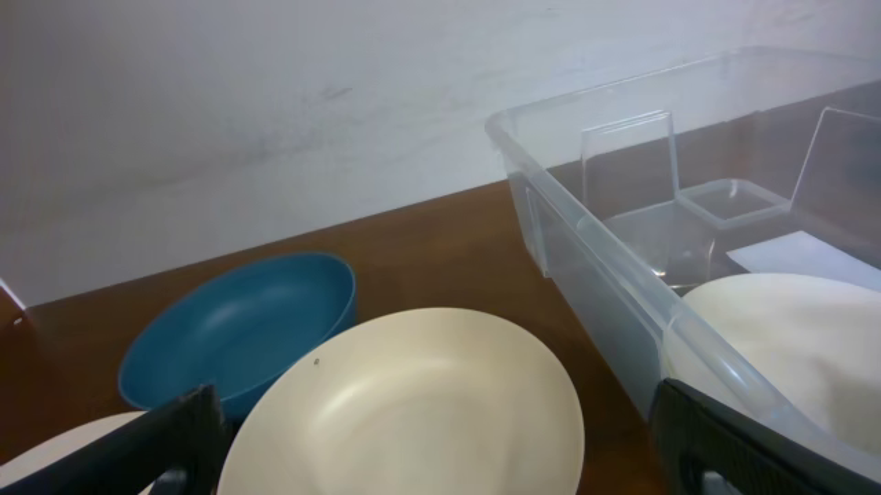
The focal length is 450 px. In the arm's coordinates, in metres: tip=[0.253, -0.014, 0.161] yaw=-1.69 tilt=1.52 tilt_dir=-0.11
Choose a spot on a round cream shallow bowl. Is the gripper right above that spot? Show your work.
Round cream shallow bowl: at (427, 407)
Going straight down, the gripper lands: below the image
Gap right in the image ≈ -0.048 m
Gap up in the image ≈ 0.151 m
Image right, in the arm's axes = (cos(yaw), sin(yaw)) = (cos(-1.69), sin(-1.69)) = (-0.119, -0.993)
Image up, in the arm's axes = (-sin(yaw), cos(yaw)) = (0.993, -0.119)
Move = gap right * image right + gap up * image up = -0.048 * (-0.119, -0.993) + 0.151 * (0.993, -0.119) = (0.156, 0.030) m
Target = tip + move = (0.253, -0.014) + (0.156, 0.030) = (0.409, 0.016) m
Length of the move = sqrt(0.156^2 + 0.030^2) = 0.159 m
Lined up (within 0.02 m)? 0.159 >= 0.02, so no
